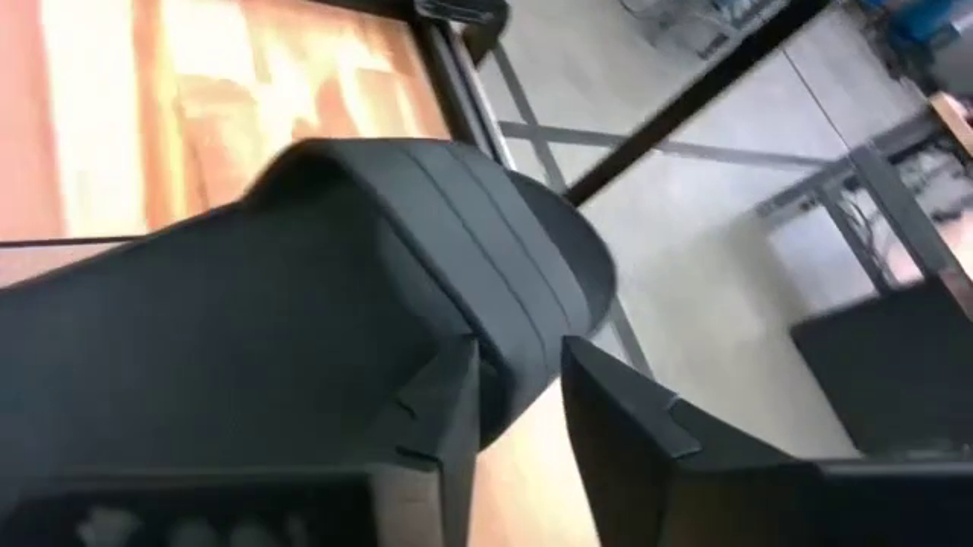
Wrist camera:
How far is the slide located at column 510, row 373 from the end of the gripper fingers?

0.7 inches

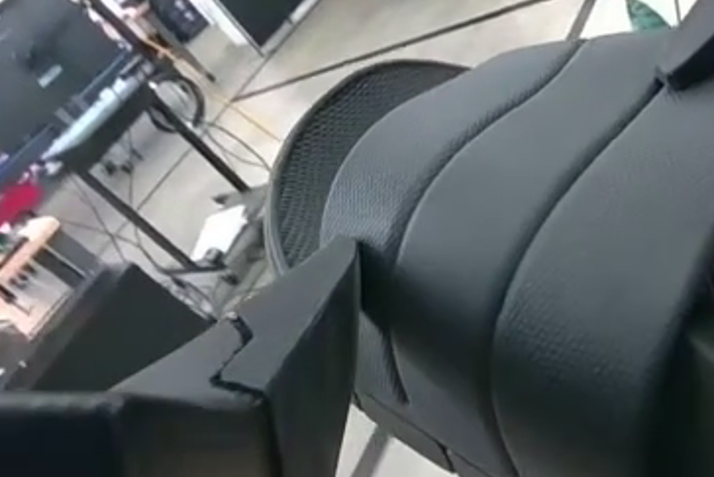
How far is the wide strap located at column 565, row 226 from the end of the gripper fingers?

1.1 inches

